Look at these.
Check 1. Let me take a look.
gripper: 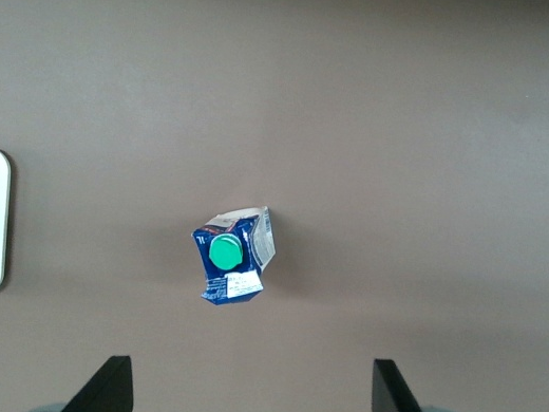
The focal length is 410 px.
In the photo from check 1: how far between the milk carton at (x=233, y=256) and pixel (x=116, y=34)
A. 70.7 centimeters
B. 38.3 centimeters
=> B.
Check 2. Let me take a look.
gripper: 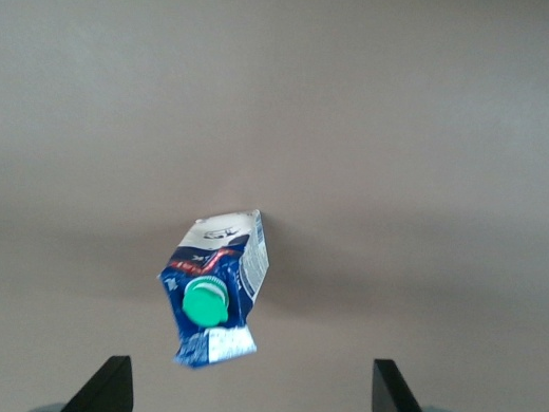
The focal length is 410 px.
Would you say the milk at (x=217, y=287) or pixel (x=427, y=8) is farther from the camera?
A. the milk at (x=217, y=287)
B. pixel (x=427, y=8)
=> B.
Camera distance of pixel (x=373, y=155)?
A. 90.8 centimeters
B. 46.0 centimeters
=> B.
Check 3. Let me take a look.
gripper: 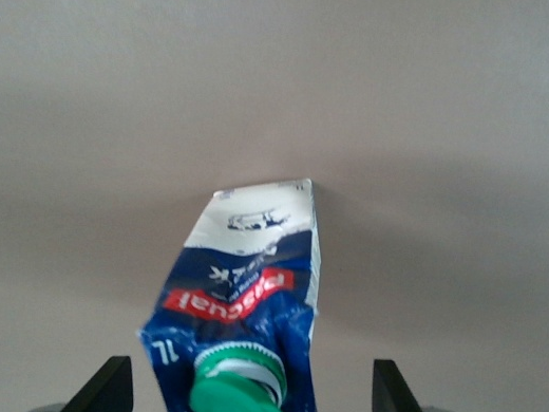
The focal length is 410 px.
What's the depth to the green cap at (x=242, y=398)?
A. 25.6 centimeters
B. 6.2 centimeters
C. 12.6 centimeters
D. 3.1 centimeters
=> C.
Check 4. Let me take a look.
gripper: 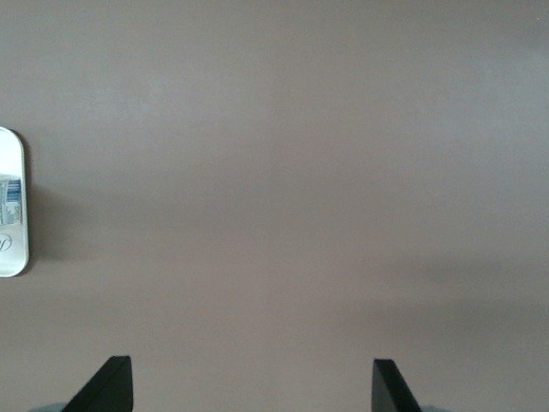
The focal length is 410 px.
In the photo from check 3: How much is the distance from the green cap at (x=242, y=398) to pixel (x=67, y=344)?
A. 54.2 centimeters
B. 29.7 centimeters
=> B.
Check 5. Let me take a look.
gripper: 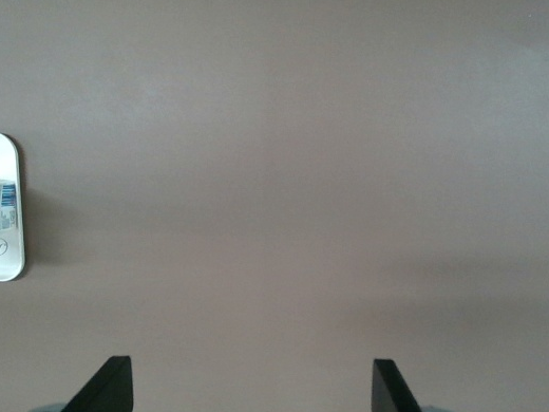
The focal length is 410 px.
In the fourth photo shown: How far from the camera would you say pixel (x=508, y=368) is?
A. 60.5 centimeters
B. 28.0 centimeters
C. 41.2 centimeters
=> A.
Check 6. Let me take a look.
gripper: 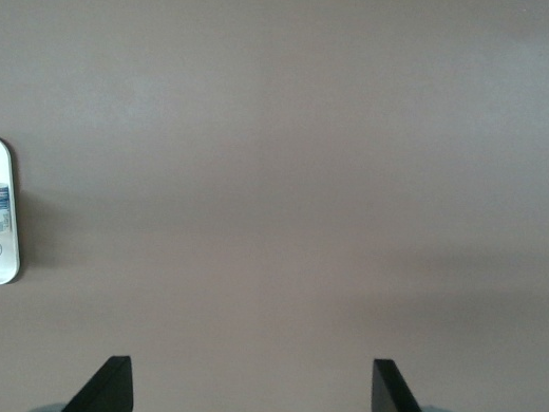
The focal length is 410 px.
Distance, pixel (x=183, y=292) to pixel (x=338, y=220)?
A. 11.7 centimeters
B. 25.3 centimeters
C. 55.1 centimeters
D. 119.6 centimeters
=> B.
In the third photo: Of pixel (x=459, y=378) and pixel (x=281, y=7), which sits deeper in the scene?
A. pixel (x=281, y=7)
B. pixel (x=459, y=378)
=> B.
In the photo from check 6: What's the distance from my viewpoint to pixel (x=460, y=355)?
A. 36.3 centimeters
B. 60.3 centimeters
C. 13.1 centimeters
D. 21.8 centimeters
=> B.
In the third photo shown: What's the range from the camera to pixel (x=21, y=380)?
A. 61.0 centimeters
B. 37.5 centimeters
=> B.
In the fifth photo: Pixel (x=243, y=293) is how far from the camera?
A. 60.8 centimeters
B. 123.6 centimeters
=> A.
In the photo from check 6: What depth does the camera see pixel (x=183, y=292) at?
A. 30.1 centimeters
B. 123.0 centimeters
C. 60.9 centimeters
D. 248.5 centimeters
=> C.
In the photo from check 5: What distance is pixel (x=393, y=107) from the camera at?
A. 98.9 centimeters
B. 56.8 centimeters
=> B.
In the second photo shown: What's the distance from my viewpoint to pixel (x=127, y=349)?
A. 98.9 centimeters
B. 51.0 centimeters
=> B.
